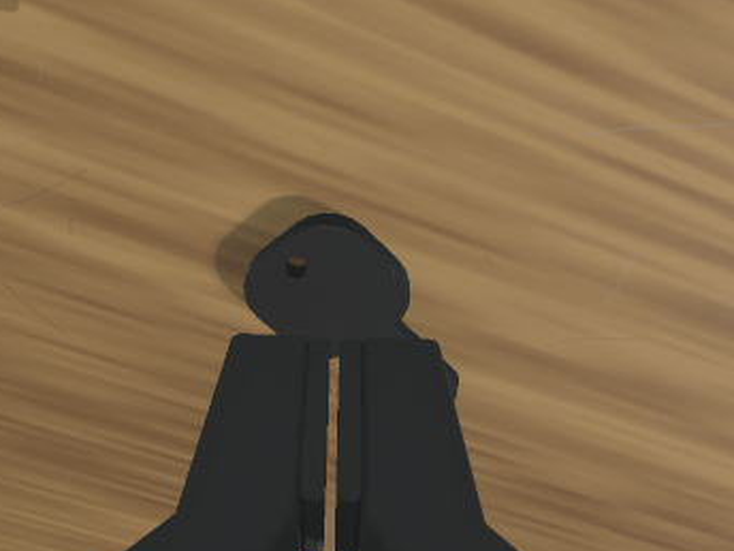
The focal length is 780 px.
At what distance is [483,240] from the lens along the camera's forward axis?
0.125 meters

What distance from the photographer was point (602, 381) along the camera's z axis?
14.2cm

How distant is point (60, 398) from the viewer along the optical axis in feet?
0.483

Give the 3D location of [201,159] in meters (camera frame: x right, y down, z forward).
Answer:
(-0.025, -0.018, 0.118)

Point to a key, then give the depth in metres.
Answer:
(331, 285), 0.127 metres

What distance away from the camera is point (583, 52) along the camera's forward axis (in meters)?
0.108

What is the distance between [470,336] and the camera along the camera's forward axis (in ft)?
0.449

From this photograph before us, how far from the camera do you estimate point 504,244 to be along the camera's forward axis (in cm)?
12.6

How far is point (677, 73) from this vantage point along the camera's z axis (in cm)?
10.9

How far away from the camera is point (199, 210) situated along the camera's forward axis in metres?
0.123
